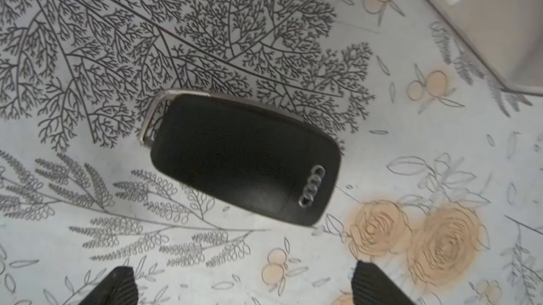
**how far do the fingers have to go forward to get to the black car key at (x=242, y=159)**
Something like 0.017 meters.

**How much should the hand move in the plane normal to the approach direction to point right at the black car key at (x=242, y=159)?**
Shift 0.001 meters right and 0.031 meters up.

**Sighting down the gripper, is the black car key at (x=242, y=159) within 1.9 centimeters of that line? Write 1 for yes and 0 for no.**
0

